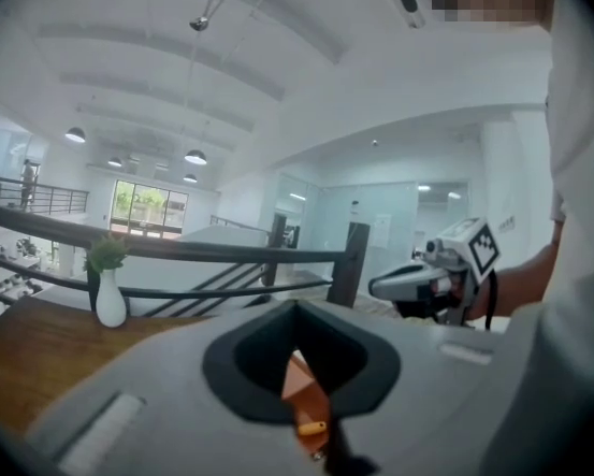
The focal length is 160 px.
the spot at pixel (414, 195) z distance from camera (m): 2.71
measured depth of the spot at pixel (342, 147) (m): 1.84
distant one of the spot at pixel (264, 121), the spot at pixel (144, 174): spot at pixel (144, 174)
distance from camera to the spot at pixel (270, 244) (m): 2.74
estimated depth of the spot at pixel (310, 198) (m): 4.61
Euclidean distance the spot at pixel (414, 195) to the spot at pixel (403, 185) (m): 0.31
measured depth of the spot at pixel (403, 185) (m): 2.87
